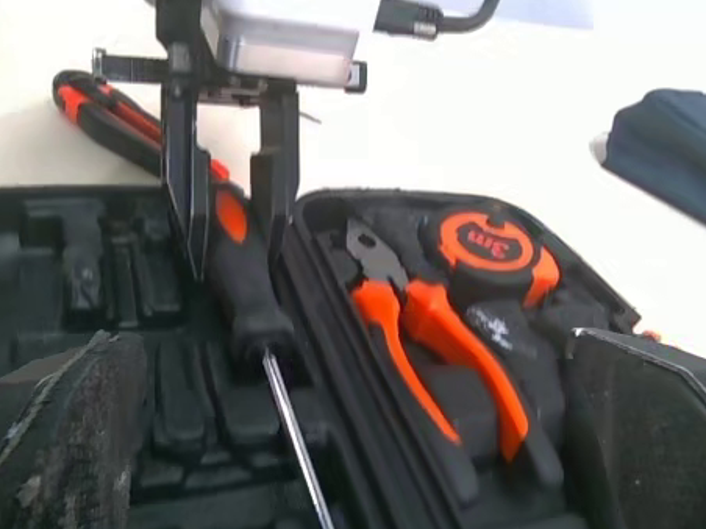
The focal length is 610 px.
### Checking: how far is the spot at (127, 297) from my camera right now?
Roughly 22.8 cm.

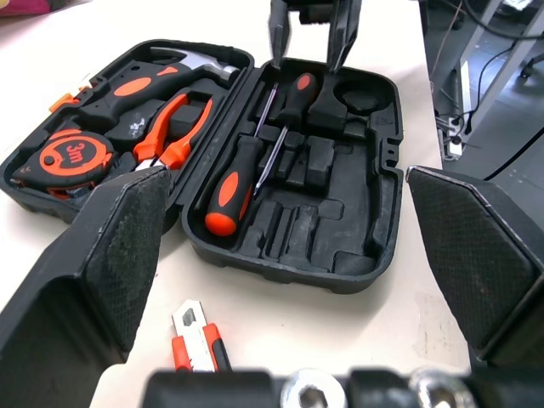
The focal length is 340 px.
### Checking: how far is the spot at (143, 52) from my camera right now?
Roughly 36.9 cm.

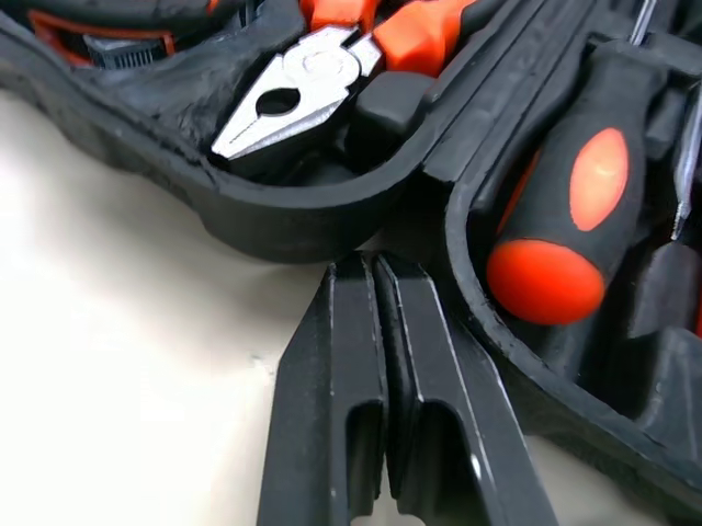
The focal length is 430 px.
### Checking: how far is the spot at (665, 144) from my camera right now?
Roughly 11.2 cm.

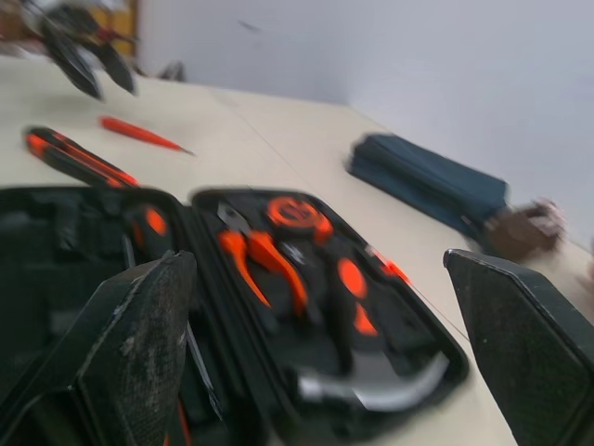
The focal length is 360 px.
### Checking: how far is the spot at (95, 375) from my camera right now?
Roughly 5.4 cm.

